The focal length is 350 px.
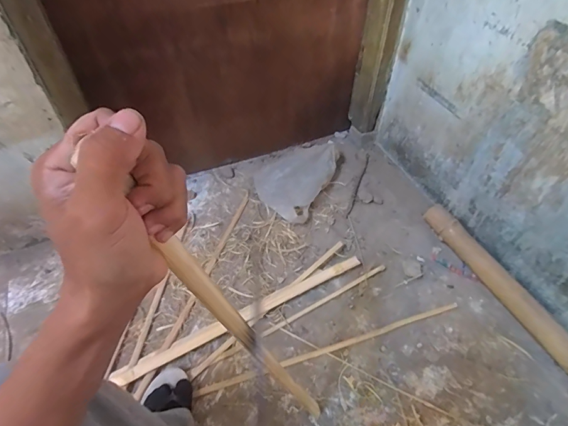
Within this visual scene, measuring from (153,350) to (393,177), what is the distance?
87.2 centimetres

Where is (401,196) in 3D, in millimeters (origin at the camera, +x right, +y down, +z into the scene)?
(382, -52, 1133)

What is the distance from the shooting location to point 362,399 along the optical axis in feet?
2.441

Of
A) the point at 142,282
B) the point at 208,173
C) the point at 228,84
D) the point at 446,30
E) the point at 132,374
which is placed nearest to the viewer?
the point at 142,282

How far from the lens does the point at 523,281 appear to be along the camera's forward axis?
87.9 centimetres

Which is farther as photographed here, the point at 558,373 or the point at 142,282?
the point at 558,373

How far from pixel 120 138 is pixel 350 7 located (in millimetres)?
1020

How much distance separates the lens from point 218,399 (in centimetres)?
74.8

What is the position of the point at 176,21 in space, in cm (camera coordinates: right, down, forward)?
(-25.3, -45.2, 84.5)

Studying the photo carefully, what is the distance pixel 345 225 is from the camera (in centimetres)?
104.3

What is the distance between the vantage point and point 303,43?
3.333ft

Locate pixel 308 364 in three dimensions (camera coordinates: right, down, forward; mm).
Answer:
(55, 340, 790)

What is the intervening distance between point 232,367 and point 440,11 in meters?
0.987

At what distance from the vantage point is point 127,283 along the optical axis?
0.205 metres

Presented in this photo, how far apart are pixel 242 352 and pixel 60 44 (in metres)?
0.757

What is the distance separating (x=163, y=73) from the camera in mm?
904

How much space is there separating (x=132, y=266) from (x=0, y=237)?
940mm

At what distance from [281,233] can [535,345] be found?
0.682 m

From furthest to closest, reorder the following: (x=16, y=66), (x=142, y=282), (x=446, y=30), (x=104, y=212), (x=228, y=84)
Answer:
(x=228, y=84), (x=446, y=30), (x=16, y=66), (x=142, y=282), (x=104, y=212)

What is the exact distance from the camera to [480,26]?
782mm

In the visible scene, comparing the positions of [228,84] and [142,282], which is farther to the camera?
[228,84]

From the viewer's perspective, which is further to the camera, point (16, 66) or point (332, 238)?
point (332, 238)

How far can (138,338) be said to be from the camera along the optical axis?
32.57 inches
